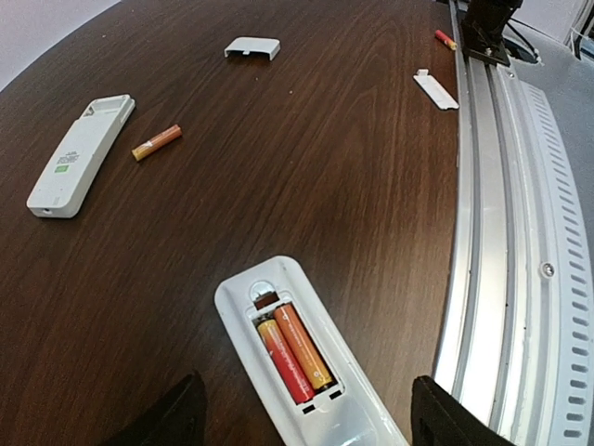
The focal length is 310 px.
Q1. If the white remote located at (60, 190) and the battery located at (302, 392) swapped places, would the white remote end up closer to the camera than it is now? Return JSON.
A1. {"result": "yes"}

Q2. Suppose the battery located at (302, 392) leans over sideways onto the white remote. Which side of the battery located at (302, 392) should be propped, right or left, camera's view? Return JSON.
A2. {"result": "left"}

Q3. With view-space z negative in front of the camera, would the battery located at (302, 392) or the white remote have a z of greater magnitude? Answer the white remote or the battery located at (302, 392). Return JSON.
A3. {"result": "the white remote"}

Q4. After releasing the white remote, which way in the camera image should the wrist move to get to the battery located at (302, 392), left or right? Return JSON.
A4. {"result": "right"}

